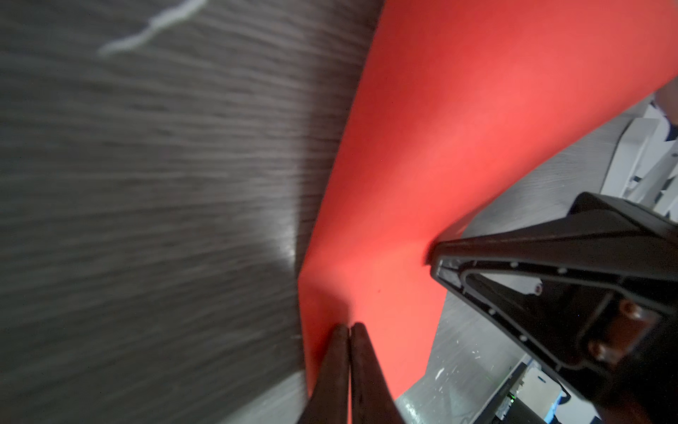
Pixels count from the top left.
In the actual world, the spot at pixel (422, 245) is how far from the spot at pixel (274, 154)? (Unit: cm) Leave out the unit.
8.2
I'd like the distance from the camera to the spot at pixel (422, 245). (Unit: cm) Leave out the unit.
11.2
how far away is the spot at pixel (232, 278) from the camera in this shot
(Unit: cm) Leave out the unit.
6.2
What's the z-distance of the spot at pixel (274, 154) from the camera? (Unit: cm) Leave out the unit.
5.8
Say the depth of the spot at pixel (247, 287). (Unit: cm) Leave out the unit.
6.6
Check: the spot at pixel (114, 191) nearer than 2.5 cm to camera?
no
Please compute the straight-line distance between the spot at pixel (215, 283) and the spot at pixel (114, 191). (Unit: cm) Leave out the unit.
2.8
